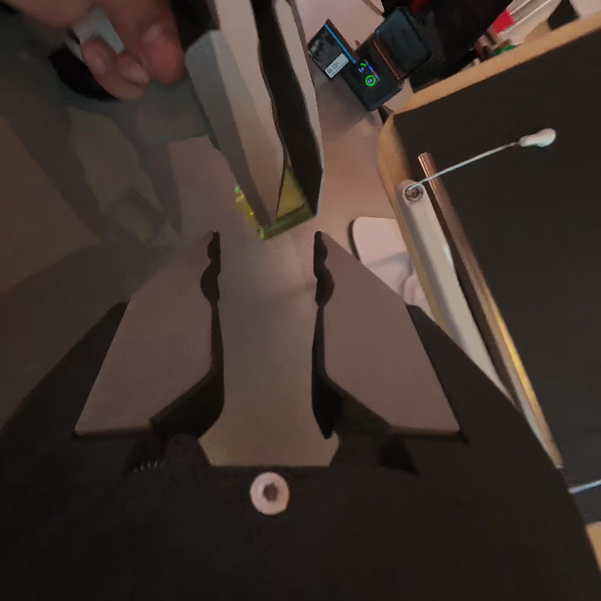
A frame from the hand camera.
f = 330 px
Operator: Say the depth of the surface at 512,357. Answer in a sentence.
Robot: As far as I can tell, the surface at 512,357 is 23.5 cm from the camera.
Operator: Where along the depth axis is the surface at 158,99, counting from the camera? Answer in a sentence.
Robot: The camera depth at the surface at 158,99 is 12.0 cm.
Operator: How far does the surface at 512,357 sit from the surface at 506,142? Answer in a sentence.
Robot: The distance of the surface at 506,142 from the surface at 512,357 is about 14.4 cm.
